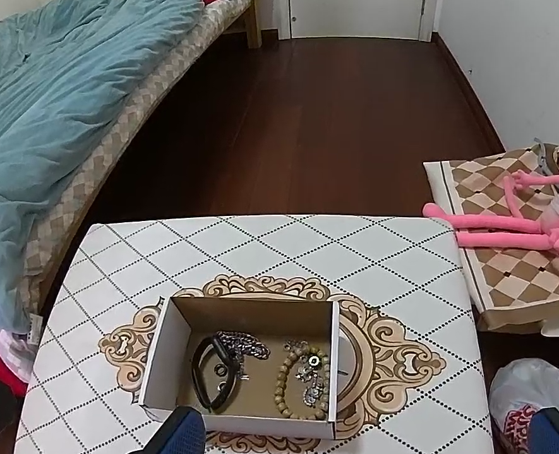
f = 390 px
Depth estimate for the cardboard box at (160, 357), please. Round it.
Approx. 36 cm.
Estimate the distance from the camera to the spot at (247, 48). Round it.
Approx. 223 cm.
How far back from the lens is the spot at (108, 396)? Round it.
Approx. 40 cm.
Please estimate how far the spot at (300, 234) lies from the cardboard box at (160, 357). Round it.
Approx. 25 cm.
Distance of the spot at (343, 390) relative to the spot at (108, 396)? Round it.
Approx. 28 cm.
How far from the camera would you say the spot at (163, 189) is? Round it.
Approx. 136 cm.
